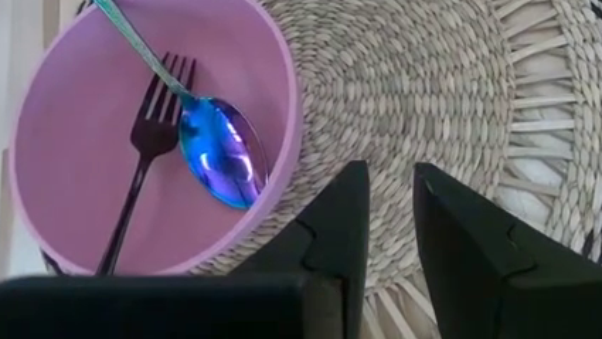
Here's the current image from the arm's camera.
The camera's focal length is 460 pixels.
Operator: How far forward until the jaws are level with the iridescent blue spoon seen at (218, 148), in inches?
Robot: Approx. 5.0 inches
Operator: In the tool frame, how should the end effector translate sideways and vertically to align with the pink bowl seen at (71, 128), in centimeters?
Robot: Left 16.5 centimeters, down 4.6 centimeters
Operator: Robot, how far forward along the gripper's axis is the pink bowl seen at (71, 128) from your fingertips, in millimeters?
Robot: Approx. 134 millimeters
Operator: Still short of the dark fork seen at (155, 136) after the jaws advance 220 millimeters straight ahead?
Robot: Nope
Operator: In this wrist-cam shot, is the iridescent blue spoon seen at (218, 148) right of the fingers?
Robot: Nope
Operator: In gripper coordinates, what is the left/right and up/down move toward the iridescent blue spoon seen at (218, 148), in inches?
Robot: Left 3.2 inches, down 2.1 inches
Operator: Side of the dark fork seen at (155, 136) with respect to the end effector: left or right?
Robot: Left
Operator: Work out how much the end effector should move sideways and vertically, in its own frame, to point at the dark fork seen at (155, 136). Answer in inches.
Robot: Left 4.7 inches, down 2.0 inches
